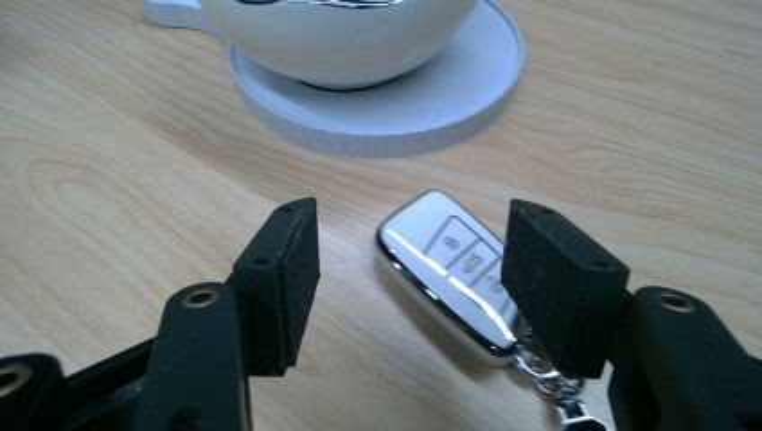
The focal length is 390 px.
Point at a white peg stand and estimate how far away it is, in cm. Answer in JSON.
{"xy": [405, 117], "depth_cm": 18.7}
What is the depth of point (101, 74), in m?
0.226
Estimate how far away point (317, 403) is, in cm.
12.9
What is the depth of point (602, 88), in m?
0.223
